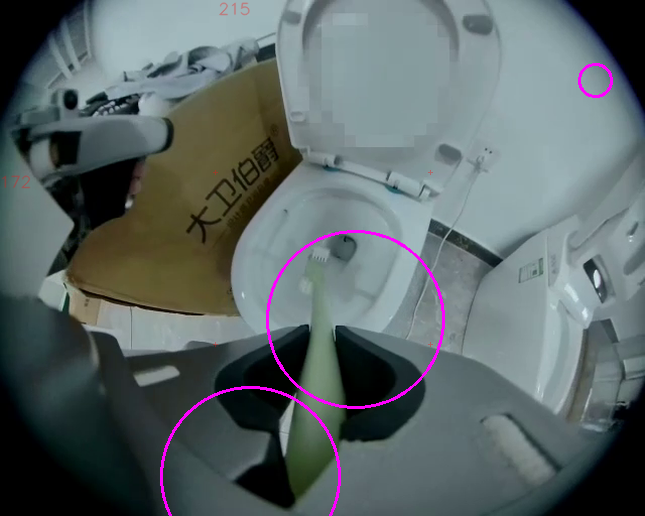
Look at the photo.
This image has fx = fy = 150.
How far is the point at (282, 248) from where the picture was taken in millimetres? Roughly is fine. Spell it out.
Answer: four hundred millimetres
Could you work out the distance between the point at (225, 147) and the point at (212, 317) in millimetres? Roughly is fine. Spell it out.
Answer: seven hundred sixty-seven millimetres
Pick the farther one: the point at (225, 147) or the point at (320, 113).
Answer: the point at (225, 147)
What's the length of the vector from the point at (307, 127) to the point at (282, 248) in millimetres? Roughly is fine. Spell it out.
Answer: two hundred ninety-seven millimetres
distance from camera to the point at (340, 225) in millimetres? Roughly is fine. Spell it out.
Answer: four hundred sixty-two millimetres
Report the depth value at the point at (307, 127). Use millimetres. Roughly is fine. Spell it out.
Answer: two hundred seventy millimetres
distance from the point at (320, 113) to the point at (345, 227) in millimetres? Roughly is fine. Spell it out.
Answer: three hundred five millimetres
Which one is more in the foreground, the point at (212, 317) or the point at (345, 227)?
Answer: the point at (345, 227)
